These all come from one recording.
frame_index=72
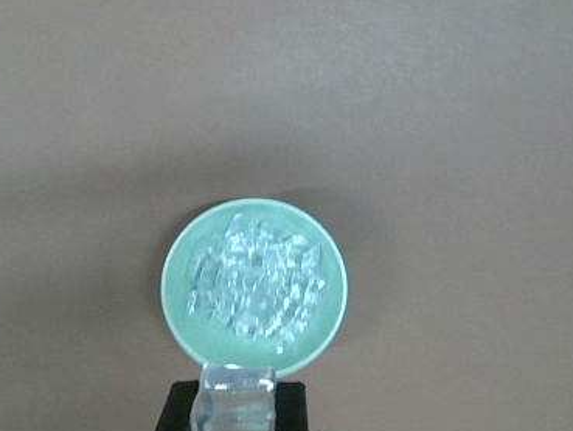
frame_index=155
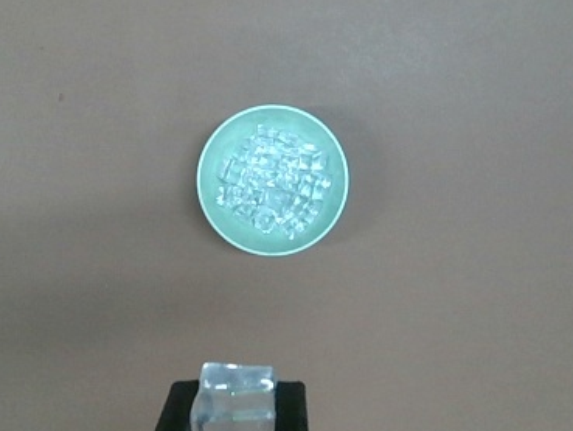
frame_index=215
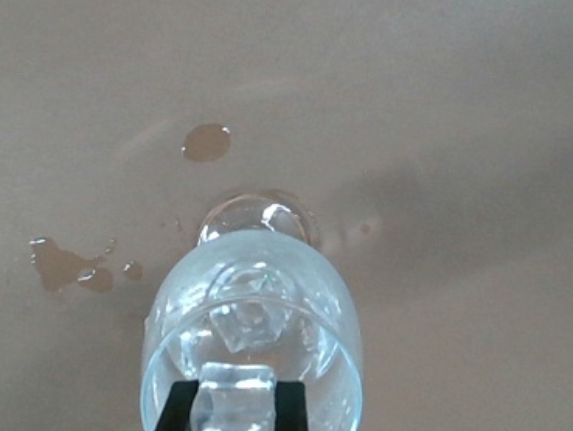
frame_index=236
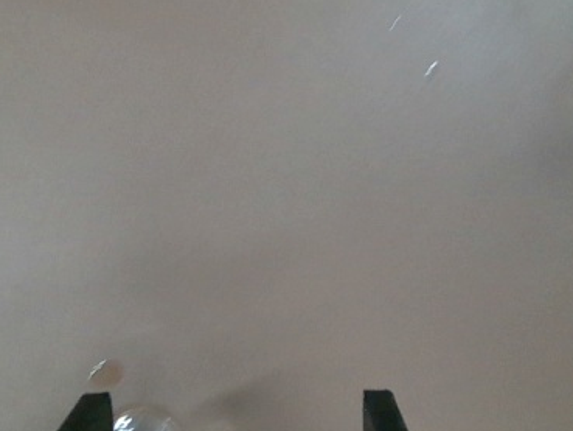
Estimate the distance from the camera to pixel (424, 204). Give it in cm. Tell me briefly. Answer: The photo places pixel (424, 204) at a depth of 47.9 centimetres.
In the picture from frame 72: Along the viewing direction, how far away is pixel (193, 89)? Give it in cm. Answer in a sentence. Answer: Seen from the camera, pixel (193, 89) lies at a depth of 45.9 centimetres.
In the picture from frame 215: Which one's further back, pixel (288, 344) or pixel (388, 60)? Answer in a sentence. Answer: Of pixel (288, 344) and pixel (388, 60), the camera is farther from pixel (388, 60).
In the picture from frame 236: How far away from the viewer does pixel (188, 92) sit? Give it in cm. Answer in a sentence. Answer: From where the picture was taken, pixel (188, 92) is about 47.1 centimetres away.
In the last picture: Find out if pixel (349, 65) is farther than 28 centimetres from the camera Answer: Yes.
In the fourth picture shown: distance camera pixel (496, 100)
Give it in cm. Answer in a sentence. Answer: The distance from the camera to pixel (496, 100) comes out to 46.9 centimetres.
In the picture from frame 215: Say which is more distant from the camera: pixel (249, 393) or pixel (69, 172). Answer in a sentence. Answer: Of pixel (249, 393) and pixel (69, 172), the camera is farther from pixel (69, 172).
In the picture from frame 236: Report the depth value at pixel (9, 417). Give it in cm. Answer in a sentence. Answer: From where the picture was taken, pixel (9, 417) is about 50.5 centimetres away.
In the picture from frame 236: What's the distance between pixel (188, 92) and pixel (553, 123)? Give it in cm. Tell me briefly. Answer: The distance of pixel (188, 92) from pixel (553, 123) is about 28.8 centimetres.
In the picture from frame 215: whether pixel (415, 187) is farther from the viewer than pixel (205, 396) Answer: Yes.
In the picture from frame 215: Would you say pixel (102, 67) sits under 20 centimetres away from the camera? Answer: No.
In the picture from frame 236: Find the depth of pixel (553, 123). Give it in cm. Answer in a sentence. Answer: From the look of it, pixel (553, 123) is 47.0 centimetres from the camera.
